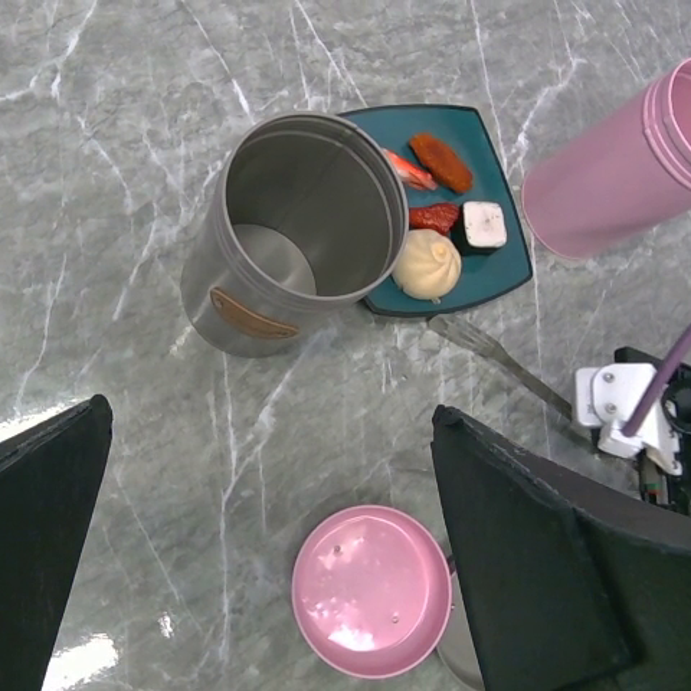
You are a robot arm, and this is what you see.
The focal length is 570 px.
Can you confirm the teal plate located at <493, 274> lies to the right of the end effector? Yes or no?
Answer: Yes
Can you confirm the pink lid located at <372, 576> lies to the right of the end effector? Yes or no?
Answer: Yes
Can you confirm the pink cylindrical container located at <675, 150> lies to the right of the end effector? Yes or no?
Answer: Yes
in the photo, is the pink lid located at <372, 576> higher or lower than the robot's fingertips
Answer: In the photo, the pink lid located at <372, 576> appears lower than the robot's fingertips.
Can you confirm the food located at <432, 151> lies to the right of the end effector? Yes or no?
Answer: Yes
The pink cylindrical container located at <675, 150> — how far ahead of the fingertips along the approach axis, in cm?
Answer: 28.6 cm in the pointing direction.
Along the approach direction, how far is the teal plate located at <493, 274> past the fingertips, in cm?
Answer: About 28.3 cm.
